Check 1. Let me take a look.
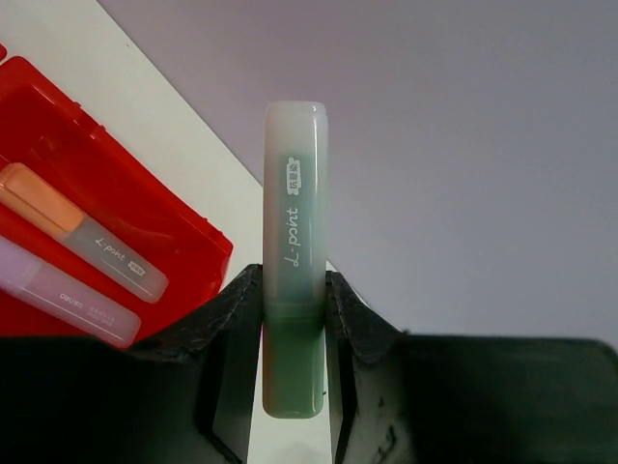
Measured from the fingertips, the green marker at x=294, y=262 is 0.021 m away.
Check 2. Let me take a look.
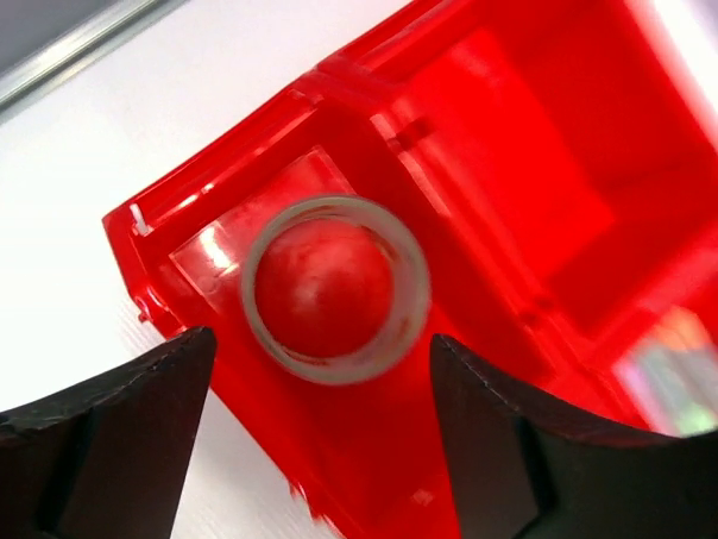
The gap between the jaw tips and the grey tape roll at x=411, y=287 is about 0.087 m.
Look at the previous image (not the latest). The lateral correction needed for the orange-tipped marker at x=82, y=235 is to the left.
